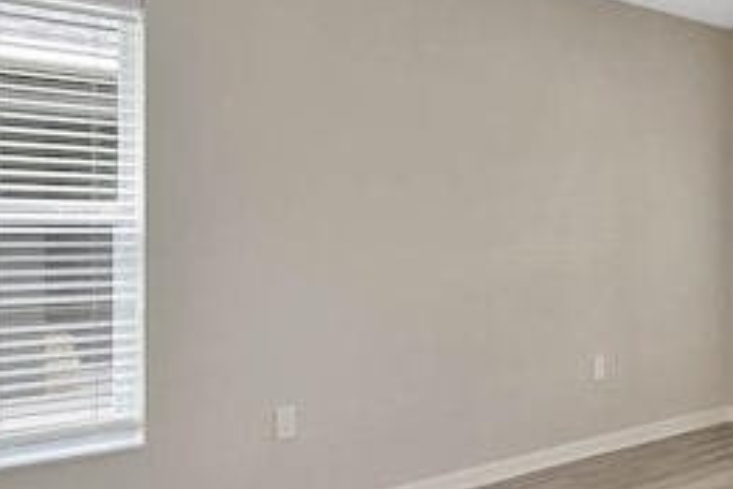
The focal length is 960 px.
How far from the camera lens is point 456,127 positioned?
423cm

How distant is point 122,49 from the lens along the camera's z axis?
341 centimetres

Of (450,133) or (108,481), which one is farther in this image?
(450,133)

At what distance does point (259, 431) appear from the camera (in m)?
3.70

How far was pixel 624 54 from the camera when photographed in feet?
16.2

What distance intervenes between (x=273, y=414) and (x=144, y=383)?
0.53 meters

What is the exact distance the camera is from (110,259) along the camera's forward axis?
11.2 feet

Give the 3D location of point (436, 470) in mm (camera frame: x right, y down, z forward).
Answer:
(320, 982, 4225)

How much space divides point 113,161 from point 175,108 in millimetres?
277

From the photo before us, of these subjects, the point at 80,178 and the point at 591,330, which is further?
the point at 591,330

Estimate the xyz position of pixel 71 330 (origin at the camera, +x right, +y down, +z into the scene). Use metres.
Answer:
(-0.95, 0.28, 3.35)

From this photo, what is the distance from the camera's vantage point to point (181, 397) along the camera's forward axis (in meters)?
3.51

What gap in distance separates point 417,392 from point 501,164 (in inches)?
43.8

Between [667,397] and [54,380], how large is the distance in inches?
130

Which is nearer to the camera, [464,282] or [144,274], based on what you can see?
[144,274]

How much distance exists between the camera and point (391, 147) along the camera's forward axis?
13.2ft

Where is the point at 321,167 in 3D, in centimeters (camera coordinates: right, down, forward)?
(-16, -30, 381)

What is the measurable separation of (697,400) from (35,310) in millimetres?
3690

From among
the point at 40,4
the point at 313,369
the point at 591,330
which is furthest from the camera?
the point at 591,330

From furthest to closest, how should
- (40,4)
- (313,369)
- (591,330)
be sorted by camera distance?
(591,330), (313,369), (40,4)

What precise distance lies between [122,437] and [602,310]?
252 centimetres

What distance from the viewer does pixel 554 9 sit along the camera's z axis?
15.2 ft

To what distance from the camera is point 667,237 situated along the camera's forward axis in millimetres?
5184
